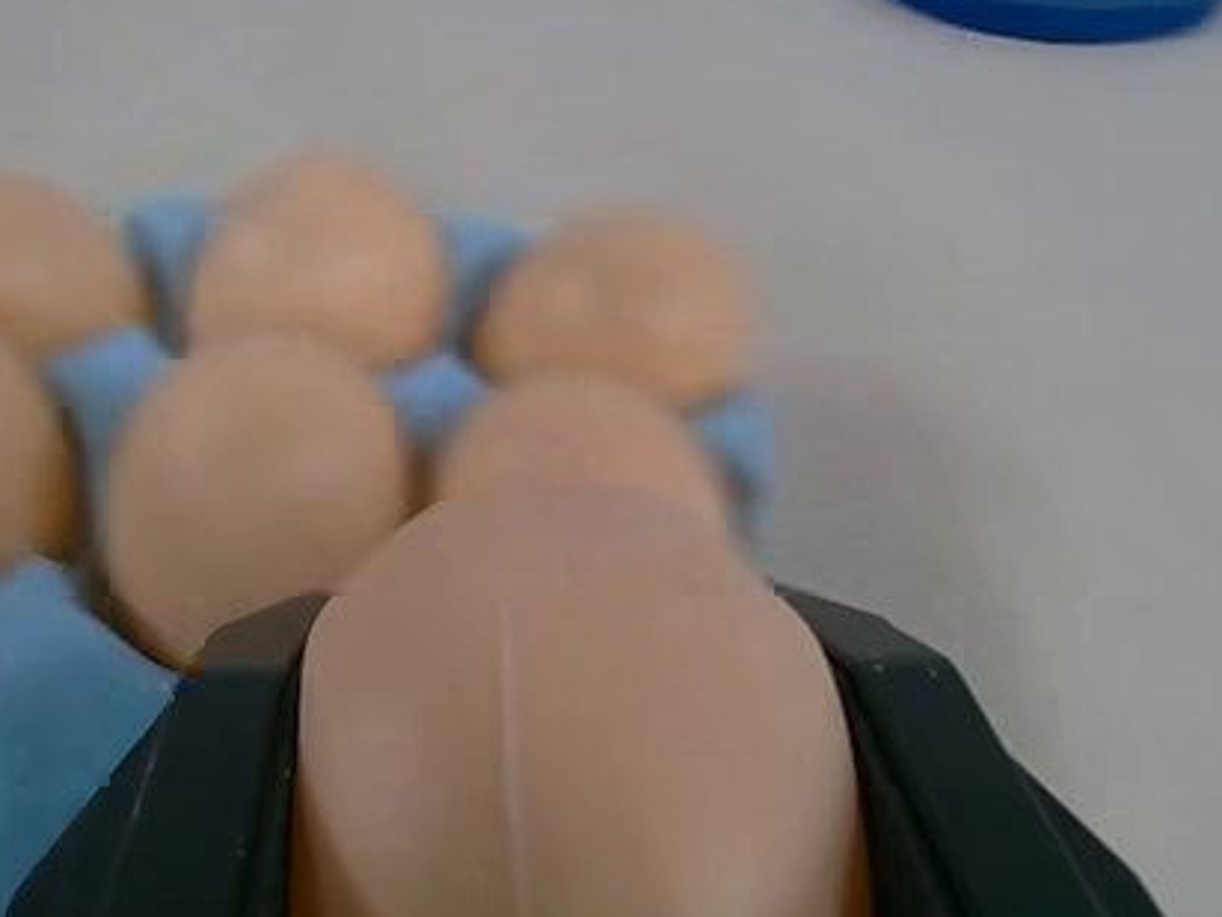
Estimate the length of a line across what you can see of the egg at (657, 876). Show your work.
True size ~ 3.3 cm
Edge pixels: (292, 876), (867, 876)
Size in pixels = 867 - 292 = 575 px
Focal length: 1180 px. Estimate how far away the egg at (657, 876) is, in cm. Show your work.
Depth = focal length * true size / size in pixels = 1180 * 3.3 / 575 = 6.8 cm
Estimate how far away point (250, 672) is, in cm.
7.4
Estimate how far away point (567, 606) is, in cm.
7.0
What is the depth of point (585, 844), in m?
0.064
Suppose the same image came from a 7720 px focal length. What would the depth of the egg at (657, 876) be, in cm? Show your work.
Depth = focal length * true size / size in pixels = 7720 * 3.3 / 575 = 44.3 cm
